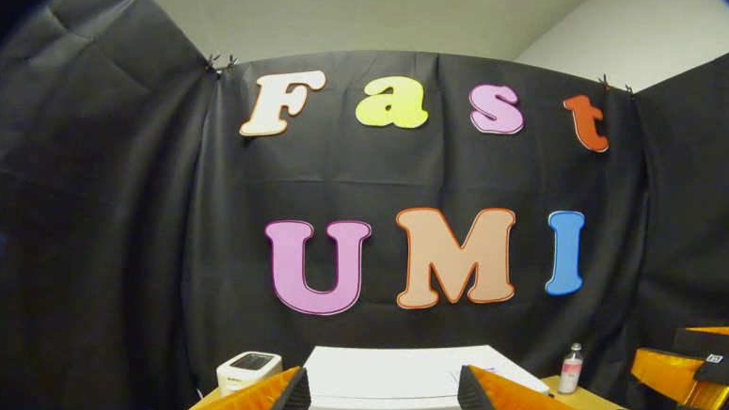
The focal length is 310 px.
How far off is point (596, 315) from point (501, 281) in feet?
1.29

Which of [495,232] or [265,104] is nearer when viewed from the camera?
[495,232]

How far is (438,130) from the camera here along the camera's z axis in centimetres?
89.1

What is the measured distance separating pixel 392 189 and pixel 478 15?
1.68m

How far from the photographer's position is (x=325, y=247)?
809mm

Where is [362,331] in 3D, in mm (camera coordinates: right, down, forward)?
(-9, 382, 739)

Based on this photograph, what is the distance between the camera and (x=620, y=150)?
80.3 cm

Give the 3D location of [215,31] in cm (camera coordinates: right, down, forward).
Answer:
(-101.6, -136.1, 152.6)

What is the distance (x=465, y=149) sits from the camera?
2.824 feet

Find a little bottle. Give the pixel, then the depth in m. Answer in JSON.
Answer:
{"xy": [572, 369], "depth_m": 0.539}

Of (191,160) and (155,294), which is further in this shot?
(191,160)

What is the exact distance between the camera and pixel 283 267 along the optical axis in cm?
80.2

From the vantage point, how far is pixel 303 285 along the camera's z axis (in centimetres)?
78.6

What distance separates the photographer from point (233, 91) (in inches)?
39.28

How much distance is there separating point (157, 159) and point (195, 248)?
34.0 cm

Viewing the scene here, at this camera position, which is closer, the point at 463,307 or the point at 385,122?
the point at 463,307

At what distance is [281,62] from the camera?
1.04 m

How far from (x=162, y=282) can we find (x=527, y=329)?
1089 mm
